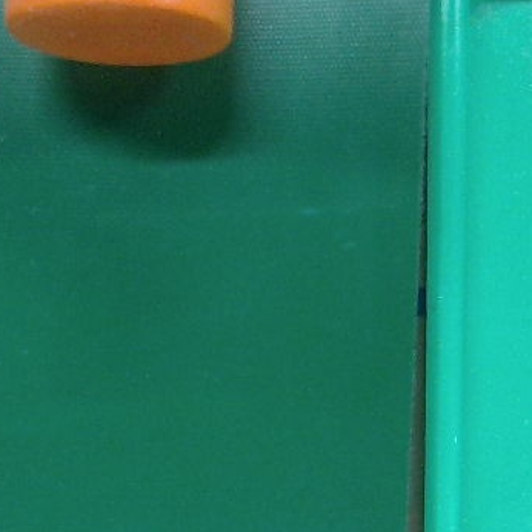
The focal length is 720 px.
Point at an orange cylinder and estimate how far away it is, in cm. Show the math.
Pixel: (108, 13)
Endpoints: (6, 13), (232, 13)
Size in the image = 232 - 6 = 226 px
Actual size ~ 4.3 cm
Depth = focal length * actual size / size in the image = 720 * 4.3 / 226 = 13.7 cm
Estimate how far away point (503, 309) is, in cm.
24.5
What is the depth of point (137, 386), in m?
0.178
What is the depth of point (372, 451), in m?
0.179
